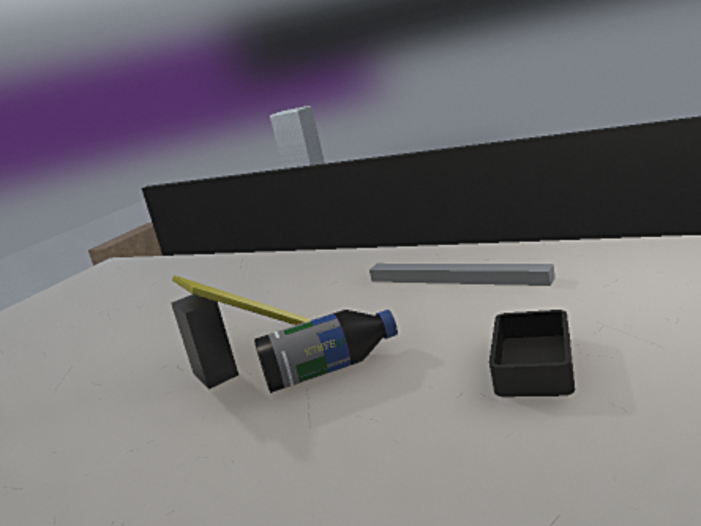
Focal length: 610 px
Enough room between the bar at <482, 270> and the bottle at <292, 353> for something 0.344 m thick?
No
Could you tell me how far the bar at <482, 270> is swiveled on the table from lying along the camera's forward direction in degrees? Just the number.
55
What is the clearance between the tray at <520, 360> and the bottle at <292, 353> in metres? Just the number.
0.103
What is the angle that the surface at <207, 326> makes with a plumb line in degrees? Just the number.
0
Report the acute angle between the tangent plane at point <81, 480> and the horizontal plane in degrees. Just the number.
0
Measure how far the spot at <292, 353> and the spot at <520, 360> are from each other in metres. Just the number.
0.224
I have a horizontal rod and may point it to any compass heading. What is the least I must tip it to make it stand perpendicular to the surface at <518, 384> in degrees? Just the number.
0
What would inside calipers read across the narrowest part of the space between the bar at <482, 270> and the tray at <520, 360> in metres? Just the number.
0.128
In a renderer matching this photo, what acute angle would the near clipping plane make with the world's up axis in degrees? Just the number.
19
